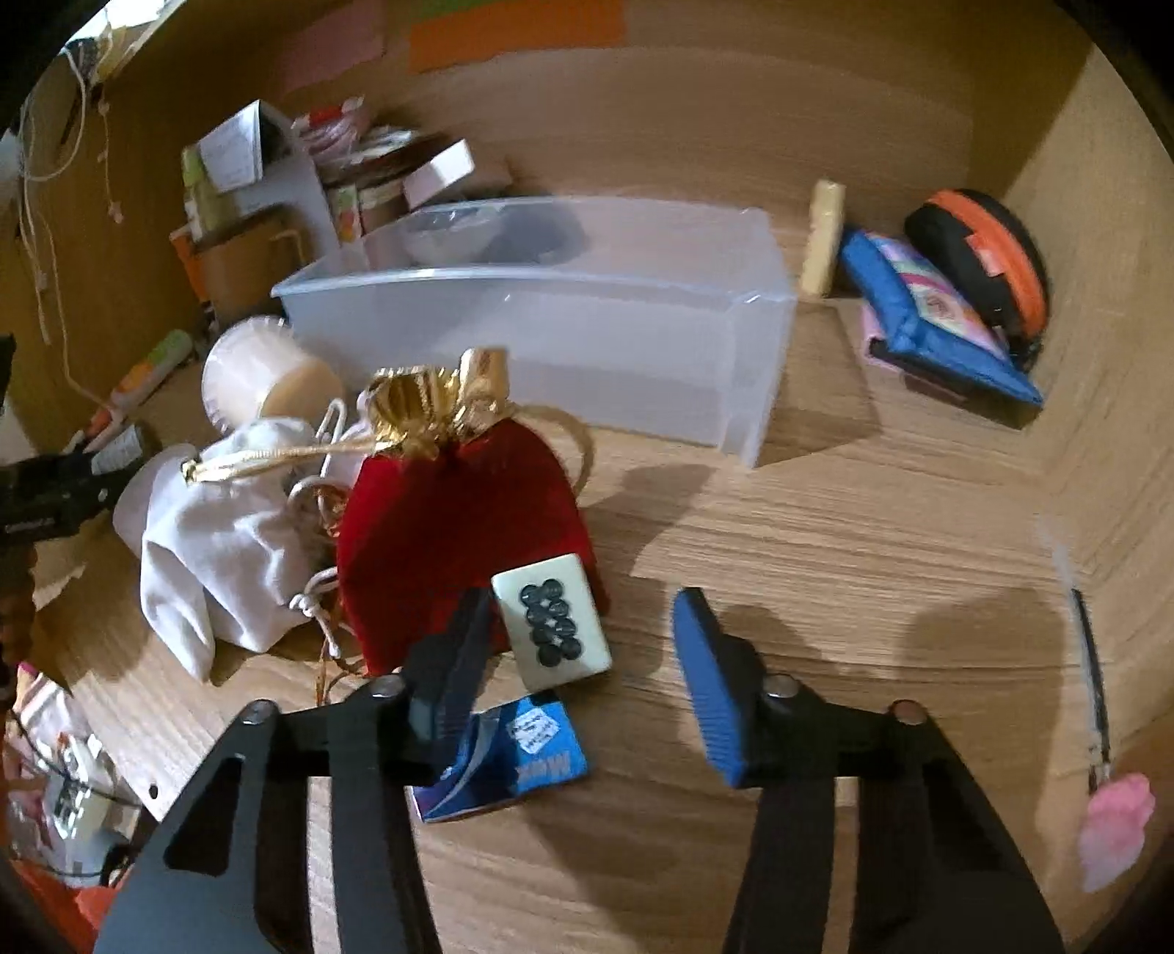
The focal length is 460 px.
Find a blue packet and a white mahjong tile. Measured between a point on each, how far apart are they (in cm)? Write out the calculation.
Blue packet: at (514, 764), depth ≈ 10.1 cm
White mahjong tile: at (552, 622), depth ≈ 11.6 cm
Difference across the image ≈ 3.8 cm
Depth difference = 11.6 − 10.1 = 1.5 cm
Distance = √(difference across the image² + depth difference²) = √(3.8² + 1.5²) = 4.1 cm
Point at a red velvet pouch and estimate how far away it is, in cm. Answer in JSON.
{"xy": [456, 536], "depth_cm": 12.3}
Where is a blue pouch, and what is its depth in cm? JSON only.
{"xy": [932, 316], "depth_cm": 18.4}
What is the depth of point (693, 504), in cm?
17.2
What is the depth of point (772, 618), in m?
0.136
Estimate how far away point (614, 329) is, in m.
0.160
